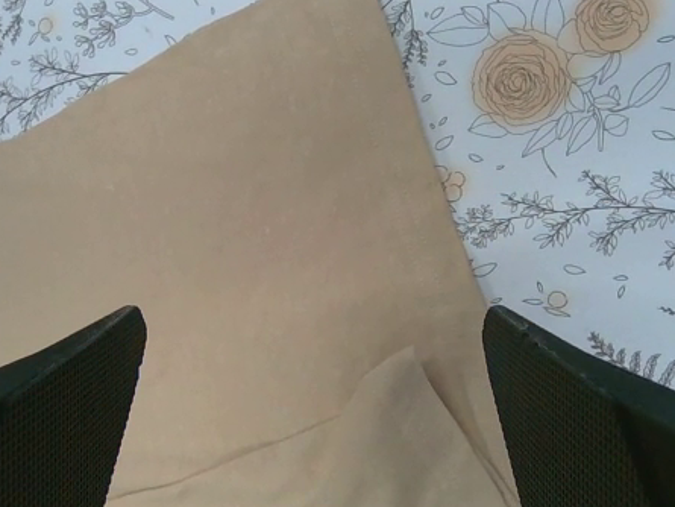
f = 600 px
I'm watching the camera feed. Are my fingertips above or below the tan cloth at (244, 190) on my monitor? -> below
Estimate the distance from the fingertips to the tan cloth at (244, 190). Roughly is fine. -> ~6 inches
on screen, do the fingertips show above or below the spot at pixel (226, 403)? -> above
